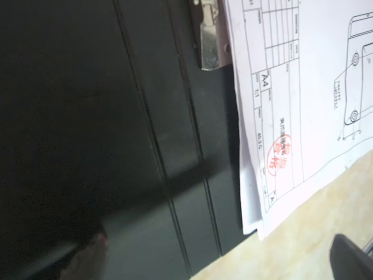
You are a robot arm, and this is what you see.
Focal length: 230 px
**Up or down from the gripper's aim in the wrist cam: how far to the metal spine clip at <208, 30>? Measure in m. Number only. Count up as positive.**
0.075

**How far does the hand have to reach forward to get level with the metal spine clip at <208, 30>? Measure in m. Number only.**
0.041

